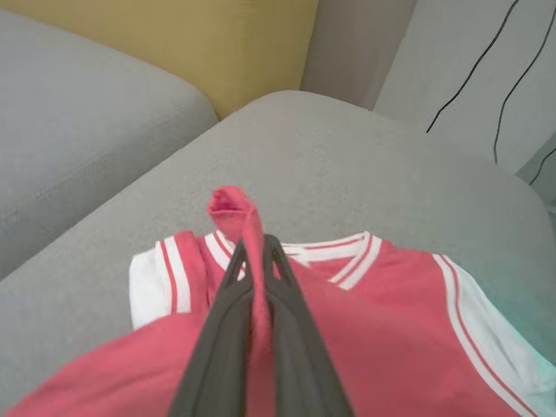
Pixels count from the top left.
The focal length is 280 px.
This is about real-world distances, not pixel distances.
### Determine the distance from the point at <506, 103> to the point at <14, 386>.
That's roughly 116.8cm.

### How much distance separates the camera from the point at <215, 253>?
Around 24.9cm.

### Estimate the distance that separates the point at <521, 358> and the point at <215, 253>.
approx 27.2cm

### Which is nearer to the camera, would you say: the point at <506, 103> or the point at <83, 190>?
the point at <83, 190>

